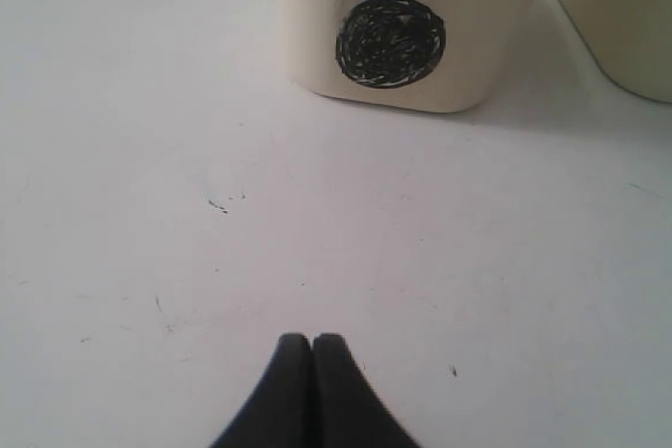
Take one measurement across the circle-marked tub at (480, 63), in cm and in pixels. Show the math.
Actual size: about 11.0 cm
Edges: (285, 41), (509, 41)
Size in pixels = 509 - 285 = 224 px
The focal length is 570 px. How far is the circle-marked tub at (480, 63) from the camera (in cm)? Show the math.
Depth = focal length * actual size / size in pixels = 570 * 11.0 / 224 = 28.0 cm
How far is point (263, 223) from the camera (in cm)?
26.1
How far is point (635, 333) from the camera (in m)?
0.235
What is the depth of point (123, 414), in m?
0.202
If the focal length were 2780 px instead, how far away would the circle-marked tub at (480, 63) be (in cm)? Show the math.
Depth = focal length * actual size / size in pixels = 2780 * 11.0 / 224 = 136.5 cm
